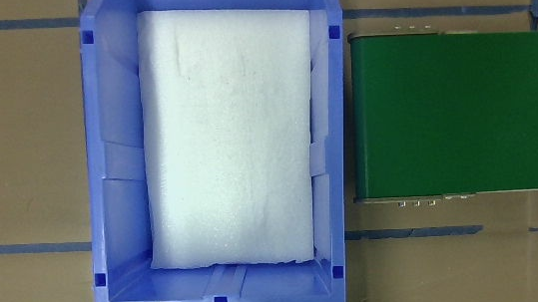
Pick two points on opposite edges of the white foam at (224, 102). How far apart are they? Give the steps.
Actual size ≈ 25.4 cm
Opposite edges: (223, 10), (228, 262)
Size in the image = √((228 − 223)² + (262 − 10)²) = 252 px
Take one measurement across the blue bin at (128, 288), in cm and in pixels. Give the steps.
Actual size ≈ 20.2 cm
Opposite edges: (87, 143), (341, 140)
Size in the image = √((341 − 87)² + (143 − 140)²) = 254 px
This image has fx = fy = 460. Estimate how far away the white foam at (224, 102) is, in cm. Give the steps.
Distance = focal length × actual size / size in the image = 460 × 25.4 / 252 = 46.4 cm
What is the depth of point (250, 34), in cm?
46.4
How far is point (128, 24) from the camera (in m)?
0.438
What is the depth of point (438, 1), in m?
0.498
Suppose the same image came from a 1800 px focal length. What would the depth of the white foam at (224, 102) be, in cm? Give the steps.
Distance = focal length × actual size / size in the image = 1800 × 25.4 / 252 = 181.4 cm
